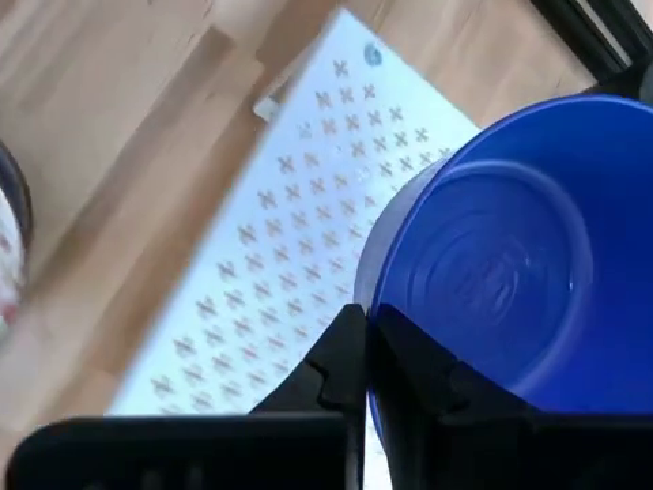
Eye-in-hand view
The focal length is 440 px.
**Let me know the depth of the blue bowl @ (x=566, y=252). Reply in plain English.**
The distance between the lens and the blue bowl @ (x=566, y=252) is 0.16 metres.

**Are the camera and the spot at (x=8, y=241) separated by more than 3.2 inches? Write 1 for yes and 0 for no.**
1

